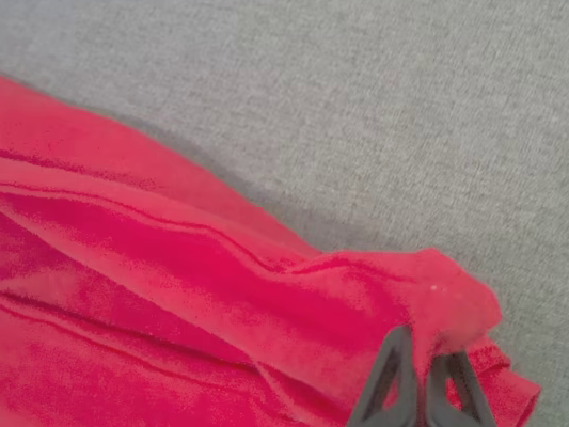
Input: Is point column 537, row 247 nearer than 9 centimeters to the camera or not? Return JSON.
Output: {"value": false}
Input: Going by depth from the camera, is point column 5, row 249 the nearer one relative to point column 524, row 282? Return JSON.
Output: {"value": false}
Input: From where this photo was taken, how far away is point column 137, row 64, in cm? Return JSON.
Output: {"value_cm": 25.8}
Input: Give me the direct distance from point column 537, row 247 to point column 5, row 249. (in cm) Return JSON.
Output: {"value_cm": 20.7}
